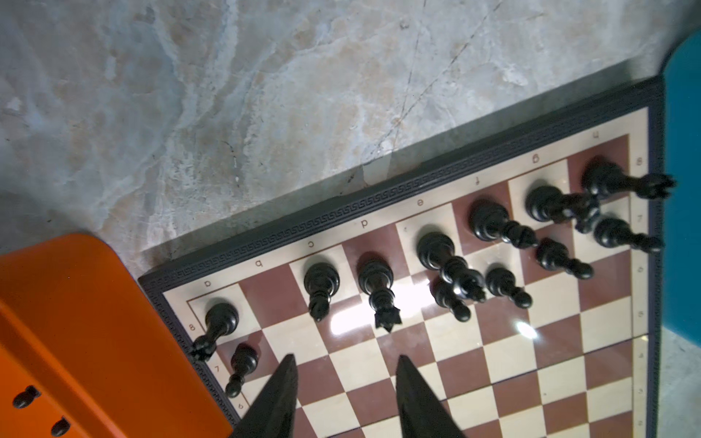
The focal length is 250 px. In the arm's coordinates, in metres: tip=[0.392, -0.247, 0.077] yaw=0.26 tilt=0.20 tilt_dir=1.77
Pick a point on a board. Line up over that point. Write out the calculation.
Board: pixel (551, 370)
Going straight down, the gripper lands at: (342, 295)
Error right in the image ≈ 0.139 m
Error up in the image ≈ -0.057 m
Image right, in the arm's axes = (cos(yaw), sin(yaw)) = (cos(0.26), sin(0.26)) = (0.966, 0.257)
Image up, in the arm's axes = (-sin(yaw), cos(yaw)) = (-0.257, 0.966)
Move = error right × image right + error up × image up = 0.139 × (0.966, 0.257) + (-0.057) × (-0.257, 0.966) = (0.149, -0.019) m
Goal = tip + move = (0.392, -0.247) + (0.149, -0.019) = (0.541, -0.266) m
Length of the move = √(0.149² + (-0.019)²) = 0.150 m
Lined up already (within 0.02 m)? 0.150 ≥ 0.02, so no
